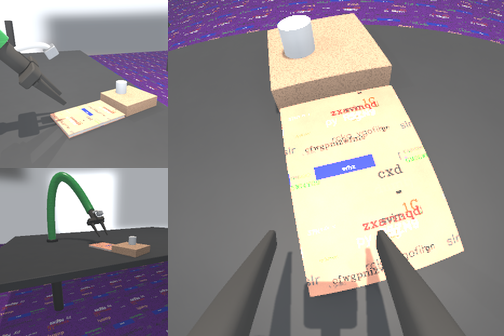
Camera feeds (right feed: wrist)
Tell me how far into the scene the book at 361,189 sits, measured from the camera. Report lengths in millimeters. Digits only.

185

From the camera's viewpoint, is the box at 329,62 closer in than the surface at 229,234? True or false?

False.

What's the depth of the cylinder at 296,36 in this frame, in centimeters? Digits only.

20.1

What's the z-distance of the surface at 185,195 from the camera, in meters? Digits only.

0.201

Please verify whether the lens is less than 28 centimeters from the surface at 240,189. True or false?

True.

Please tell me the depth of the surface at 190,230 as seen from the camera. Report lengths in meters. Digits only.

0.184

